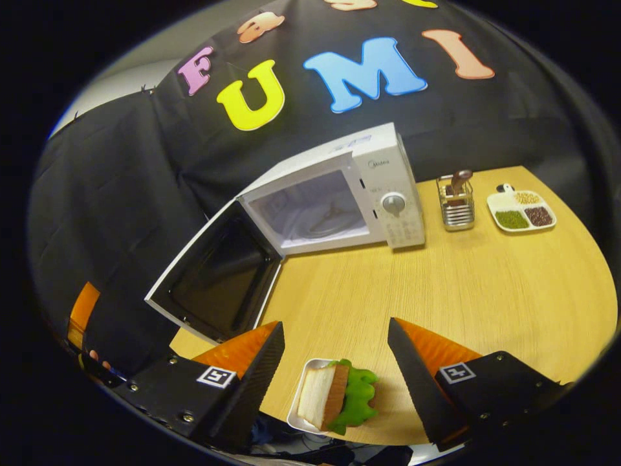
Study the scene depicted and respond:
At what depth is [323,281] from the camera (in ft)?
1.490

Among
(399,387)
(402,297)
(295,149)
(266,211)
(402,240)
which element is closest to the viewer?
(399,387)

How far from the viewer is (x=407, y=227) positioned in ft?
1.207

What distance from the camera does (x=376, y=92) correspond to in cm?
50.1

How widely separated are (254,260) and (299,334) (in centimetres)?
23.5

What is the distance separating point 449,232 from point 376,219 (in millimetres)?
173

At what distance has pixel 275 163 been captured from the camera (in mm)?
787

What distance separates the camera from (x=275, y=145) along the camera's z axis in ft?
2.420

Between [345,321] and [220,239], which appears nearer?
[345,321]

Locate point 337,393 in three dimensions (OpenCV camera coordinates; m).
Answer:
(0.019, 0.173, 0.140)

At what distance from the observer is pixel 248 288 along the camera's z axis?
447 millimetres

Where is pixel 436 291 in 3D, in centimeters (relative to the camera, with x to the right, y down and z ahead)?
(21.1, 11.3, 29.3)

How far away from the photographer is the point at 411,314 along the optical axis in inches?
11.21

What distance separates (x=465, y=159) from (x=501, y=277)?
505 mm

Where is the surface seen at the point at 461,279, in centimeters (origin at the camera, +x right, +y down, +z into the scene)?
(25.8, 9.2, 28.1)

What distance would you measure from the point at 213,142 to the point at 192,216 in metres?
0.502

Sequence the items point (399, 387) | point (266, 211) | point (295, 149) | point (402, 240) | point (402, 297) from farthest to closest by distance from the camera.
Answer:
1. point (295, 149)
2. point (266, 211)
3. point (402, 240)
4. point (402, 297)
5. point (399, 387)

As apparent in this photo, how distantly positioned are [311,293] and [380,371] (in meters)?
0.244

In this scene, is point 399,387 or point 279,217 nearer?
point 399,387

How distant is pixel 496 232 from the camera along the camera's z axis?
30.7 cm

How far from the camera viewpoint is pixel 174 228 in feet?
3.694

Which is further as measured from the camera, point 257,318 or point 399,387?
point 257,318

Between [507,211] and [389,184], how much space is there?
31.9 centimetres
